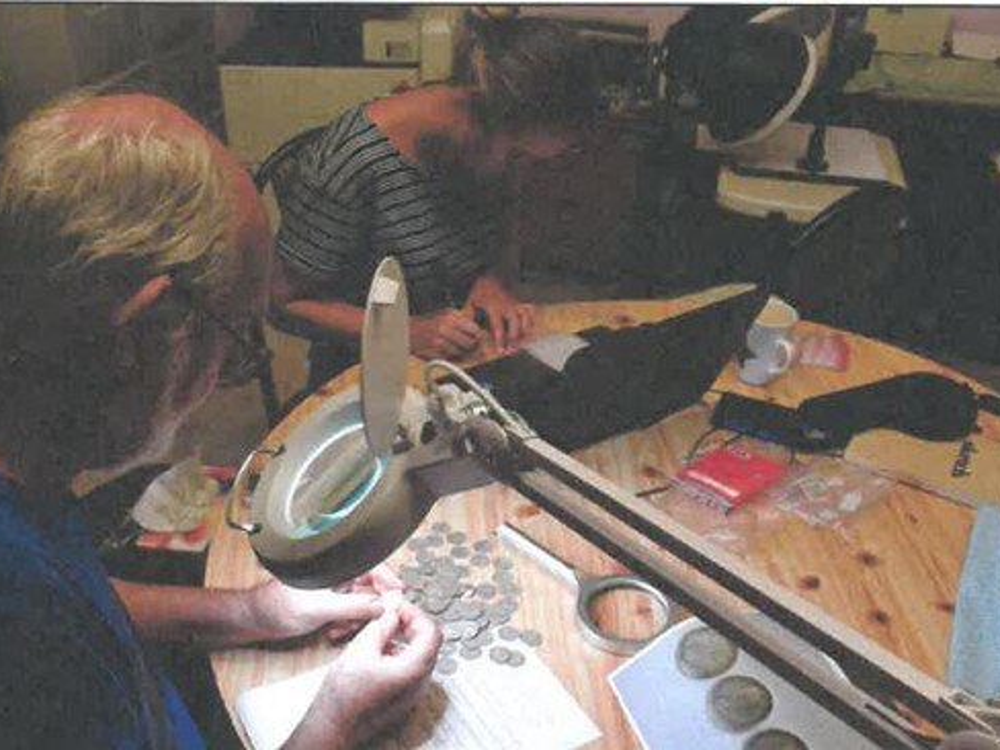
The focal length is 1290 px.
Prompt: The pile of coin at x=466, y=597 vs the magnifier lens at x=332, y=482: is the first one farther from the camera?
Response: yes

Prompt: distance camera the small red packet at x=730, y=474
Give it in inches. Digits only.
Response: 62.9

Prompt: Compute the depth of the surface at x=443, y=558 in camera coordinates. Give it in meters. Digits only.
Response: 1.463

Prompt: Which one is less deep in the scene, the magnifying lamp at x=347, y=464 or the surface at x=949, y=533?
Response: magnifying lamp at x=347, y=464

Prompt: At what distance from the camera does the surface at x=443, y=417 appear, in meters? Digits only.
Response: 1.043

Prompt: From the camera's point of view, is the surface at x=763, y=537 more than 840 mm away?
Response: yes

